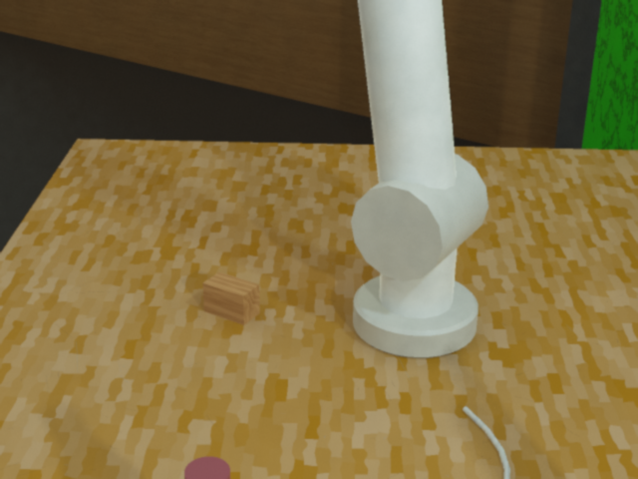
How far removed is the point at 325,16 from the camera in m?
3.772

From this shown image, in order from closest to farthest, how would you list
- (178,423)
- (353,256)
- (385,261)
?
(178,423) → (385,261) → (353,256)

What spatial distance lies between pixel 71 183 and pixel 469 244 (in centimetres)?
59.6

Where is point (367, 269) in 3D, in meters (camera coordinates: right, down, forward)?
(0.061, 0.038, 1.272)

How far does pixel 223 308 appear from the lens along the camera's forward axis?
3.803 ft

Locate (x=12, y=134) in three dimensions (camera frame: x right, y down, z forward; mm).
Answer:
(-1100, -378, 3639)

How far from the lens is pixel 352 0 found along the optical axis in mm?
3680

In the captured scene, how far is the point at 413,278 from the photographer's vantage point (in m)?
1.056

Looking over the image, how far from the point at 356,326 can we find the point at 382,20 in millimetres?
344

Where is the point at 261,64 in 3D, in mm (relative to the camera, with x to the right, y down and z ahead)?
(-228, -695, 4028)

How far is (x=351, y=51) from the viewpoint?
376.5cm

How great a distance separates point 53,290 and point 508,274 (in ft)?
1.831

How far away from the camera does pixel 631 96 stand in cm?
204.9

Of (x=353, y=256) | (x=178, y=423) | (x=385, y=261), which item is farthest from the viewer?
(x=353, y=256)

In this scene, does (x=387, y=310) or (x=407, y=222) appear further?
(x=387, y=310)

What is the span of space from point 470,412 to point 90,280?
50.6 cm

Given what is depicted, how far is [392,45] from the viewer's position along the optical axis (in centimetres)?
98.4

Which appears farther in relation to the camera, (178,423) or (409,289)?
(409,289)

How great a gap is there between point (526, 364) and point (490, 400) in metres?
0.081

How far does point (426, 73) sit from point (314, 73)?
2943mm

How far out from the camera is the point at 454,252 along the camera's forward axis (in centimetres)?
109.0

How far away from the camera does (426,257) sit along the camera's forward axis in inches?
40.84
